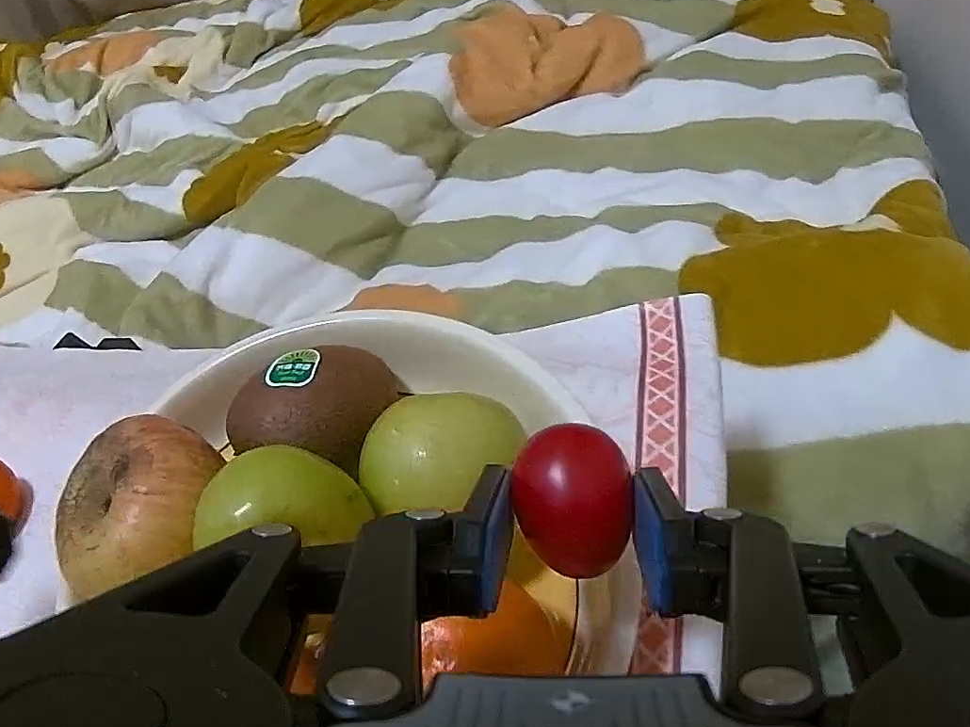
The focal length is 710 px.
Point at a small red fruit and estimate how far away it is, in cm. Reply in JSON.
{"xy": [570, 478], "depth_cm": 13.1}
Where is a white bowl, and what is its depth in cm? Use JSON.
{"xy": [434, 355], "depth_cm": 24.8}
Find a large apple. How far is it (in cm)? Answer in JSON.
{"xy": [125, 508], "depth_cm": 17.1}
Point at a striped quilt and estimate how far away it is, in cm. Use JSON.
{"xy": [544, 135], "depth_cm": 70.2}
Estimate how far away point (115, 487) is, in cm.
17.6
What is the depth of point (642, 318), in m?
0.298
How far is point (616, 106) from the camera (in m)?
0.712
